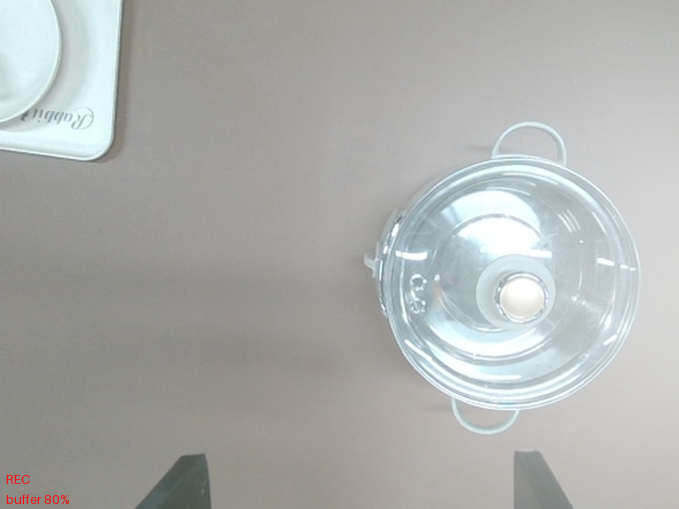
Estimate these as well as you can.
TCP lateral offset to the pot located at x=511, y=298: right by 11.1 cm
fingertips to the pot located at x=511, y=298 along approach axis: 27.8 cm
